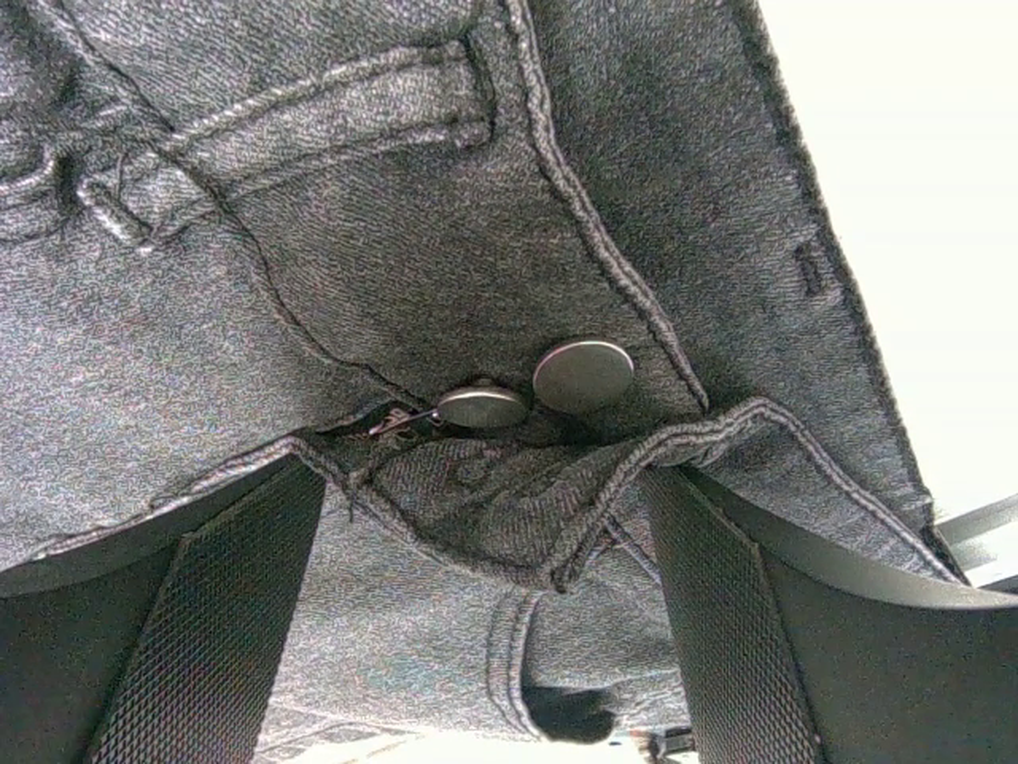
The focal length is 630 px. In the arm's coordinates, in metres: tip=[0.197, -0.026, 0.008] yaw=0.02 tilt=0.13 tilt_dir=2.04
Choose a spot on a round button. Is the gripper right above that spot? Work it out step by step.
Round button: at (584, 378)
Where the gripper would land: (483, 460)
Offset right in the image ≈ 0.021 m
Offset up in the image ≈ 0.038 m
Image right, in the arm's axes = (cos(yaw), sin(yaw)) = (cos(0.02), sin(0.02)) = (1.000, 0.020)
Image up, in the arm's axes = (-sin(yaw), cos(yaw)) = (-0.020, 1.000)
Move = offset right · image right + offset up · image up = 0.021 · (1.000, 0.020) + 0.038 · (-0.020, 1.000) = (0.020, 0.038) m
New position = tip + move = (0.197, -0.026) + (0.020, 0.038) = (0.217, 0.012) m
Length of the move = √(0.020² + 0.038²) = 0.043 m
Lined up (within 0.02 m)? 0.043 ≥ 0.02, so no
